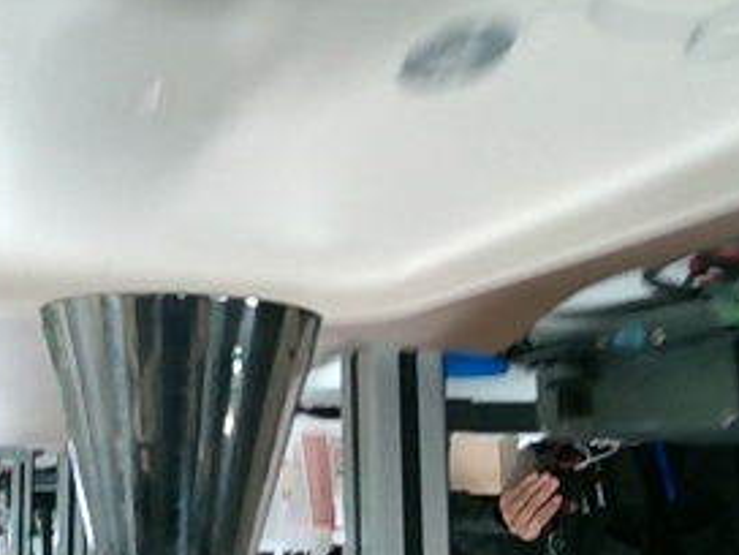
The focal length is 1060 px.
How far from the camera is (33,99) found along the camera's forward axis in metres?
0.192

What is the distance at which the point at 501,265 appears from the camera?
0.331 m

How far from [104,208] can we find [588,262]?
0.144 m

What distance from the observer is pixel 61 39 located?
0.168 m

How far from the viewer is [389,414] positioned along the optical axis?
513 millimetres

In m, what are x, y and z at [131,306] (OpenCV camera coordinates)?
(-0.030, 0.004, 0.131)

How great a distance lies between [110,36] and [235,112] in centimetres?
4.2

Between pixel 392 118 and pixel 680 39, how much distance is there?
0.057 meters

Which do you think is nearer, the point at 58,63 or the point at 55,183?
the point at 58,63

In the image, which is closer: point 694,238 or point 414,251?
point 694,238

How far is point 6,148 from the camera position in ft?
0.720

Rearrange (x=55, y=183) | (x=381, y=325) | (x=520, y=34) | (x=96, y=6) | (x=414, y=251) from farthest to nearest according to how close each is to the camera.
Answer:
(x=381, y=325) > (x=414, y=251) > (x=55, y=183) > (x=520, y=34) > (x=96, y=6)

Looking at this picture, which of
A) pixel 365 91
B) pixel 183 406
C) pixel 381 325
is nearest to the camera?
pixel 183 406

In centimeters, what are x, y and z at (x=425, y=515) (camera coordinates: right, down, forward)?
(2.6, 11.6, 51.9)

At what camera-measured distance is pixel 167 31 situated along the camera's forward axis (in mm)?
168

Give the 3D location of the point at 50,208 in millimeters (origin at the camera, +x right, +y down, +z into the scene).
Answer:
(-83, -18, 267)

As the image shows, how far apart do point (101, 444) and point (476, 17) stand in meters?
0.090

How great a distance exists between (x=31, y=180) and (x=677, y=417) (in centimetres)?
33.2

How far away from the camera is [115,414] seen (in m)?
0.134

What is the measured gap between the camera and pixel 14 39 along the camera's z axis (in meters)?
0.167

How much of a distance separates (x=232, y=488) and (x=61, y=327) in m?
0.031

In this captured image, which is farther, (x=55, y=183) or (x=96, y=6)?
(x=55, y=183)

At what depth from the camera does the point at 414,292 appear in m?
0.379
